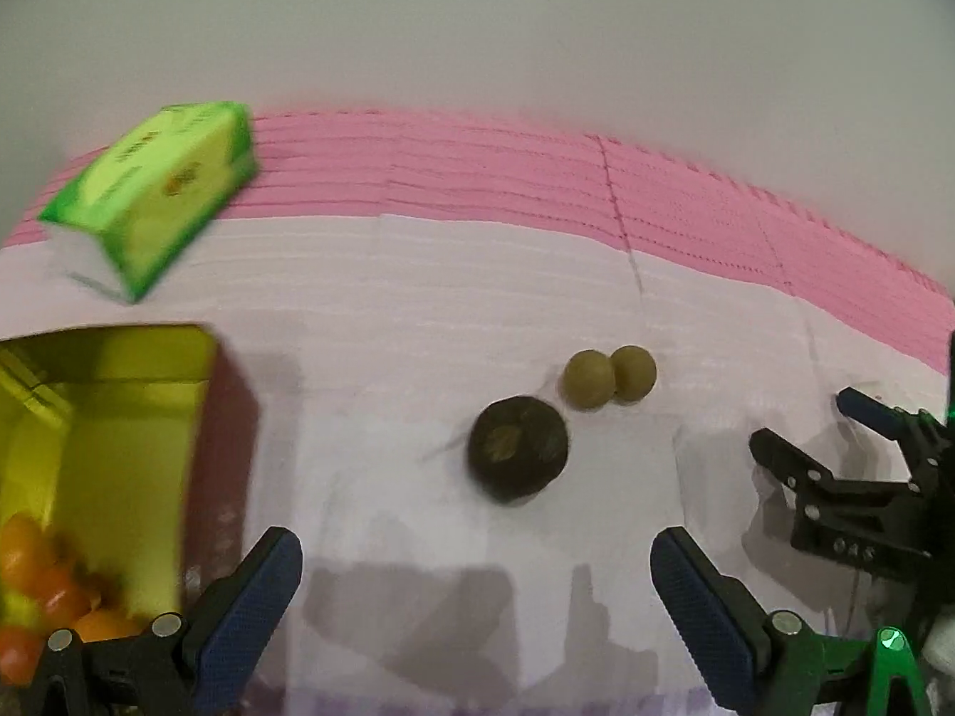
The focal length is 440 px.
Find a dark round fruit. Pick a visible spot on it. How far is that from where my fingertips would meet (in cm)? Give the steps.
Where the fingertips would meet: at (476, 521), depth ≈ 13.1 cm
Dark round fruit: at (520, 441), depth ≈ 16.1 cm
Ahead = object depth - fingertip depth = 16.1 - 13.1 = 3.0 cm
Right of the fingertips ≈ 1.6 cm
Down from the fingertips ≈ -2.2 cm
Total distance = √(ahead² + right² + down²) = √(3.0² + 1.6² + (-2.2)²) = 4.0 cm
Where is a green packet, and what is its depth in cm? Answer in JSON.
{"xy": [124, 217], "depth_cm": 16.1}
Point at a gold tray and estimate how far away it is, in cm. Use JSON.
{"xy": [121, 435], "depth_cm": 16.3}
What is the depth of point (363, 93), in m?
0.29
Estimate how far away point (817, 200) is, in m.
0.32
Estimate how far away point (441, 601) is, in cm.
15.6
